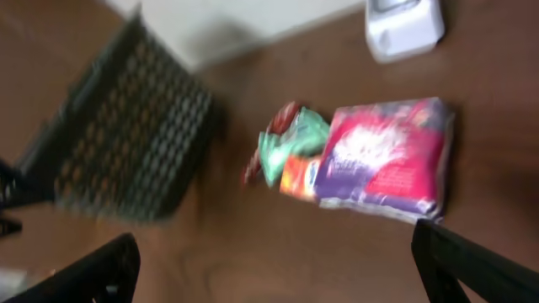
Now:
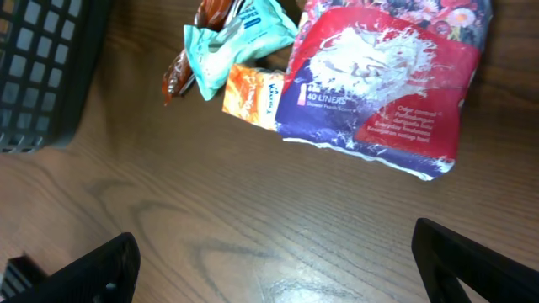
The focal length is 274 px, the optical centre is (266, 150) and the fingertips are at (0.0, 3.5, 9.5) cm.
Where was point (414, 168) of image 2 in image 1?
[407, 209]
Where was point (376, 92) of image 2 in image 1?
[376, 159]
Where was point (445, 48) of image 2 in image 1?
[416, 130]
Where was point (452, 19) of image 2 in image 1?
[420, 114]
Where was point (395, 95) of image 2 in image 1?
[387, 159]
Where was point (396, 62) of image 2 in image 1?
[386, 140]
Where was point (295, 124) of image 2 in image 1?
[327, 186]
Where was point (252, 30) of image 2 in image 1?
[302, 133]
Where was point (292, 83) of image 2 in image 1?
[325, 160]
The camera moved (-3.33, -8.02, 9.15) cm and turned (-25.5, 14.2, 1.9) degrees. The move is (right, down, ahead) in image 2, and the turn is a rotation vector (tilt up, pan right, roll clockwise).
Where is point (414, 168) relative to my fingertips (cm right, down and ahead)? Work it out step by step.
Match in image 1: (407, 209)
Lens distortion: small
Without the rotation = (407, 209) rotated by (25.5, -14.2, -1.9) degrees = (329, 81)
Shift in y = 81 − 168 = -87 px
Pixels from centre = 81 − 150 = -69 px
Depth = (focal length × move down − pixels from centre × move ahead) / shift = (274 × (-8.02) − (-69) × 9.15) / (-87) = (-2197.48 − (-631.35)) / (-87) = -1566.13 / (-87) = 18.0 cm
Right of the camera = (x − centre x) × depth / focal length = (414 − 266) × 18.0 / 274 = 9.7 cm
Down from the camera = (y − centre y) × depth / focal length = (168 − 150) × 18.0 / 274 = 1.2 cm
Offset = (right, down, depth) − fingertips = (9.7, 1.2, 18.0) − (0.0, 3.5, 9.5) = (9.7, -2.3, 8.5) cm
Would the fingertips close on that exact spot? no
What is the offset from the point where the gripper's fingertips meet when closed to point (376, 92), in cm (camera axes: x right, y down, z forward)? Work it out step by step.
Match in image 1: (376, 159)
Lens distortion: small
Without the rotation = (376, 159) rotated by (25.5, -14.2, -1.9) degrees = (306, 31)
Shift in x = 306 − 376 = -70 px
Pixels from centre = 306 − 266 = 40 px
Depth = (focal length × move right − pixels from centre × move ahead) / shift = (274 × (-3.33) − 40 × 9.15) / (-70) = (-912.42 − 366) / (-70) = -1278.42 / (-70) = 18.3 cm
Right of the camera = (x − centre x) × depth / focal length = (376 − 266) × 18.3 / 274 = 7.3 cm
Down from the camera = (y − centre y) × depth / focal length = (92 − 150) × 18.3 / 274 = -3.9 cm
Offset = (right, down, depth) − fingertips = (7.3, -3.9, 18.3) − (0.0, 3.5, 9.5) = (7.3, -7.4, 8.8) cm
Would the fingertips close on that exact spot? no
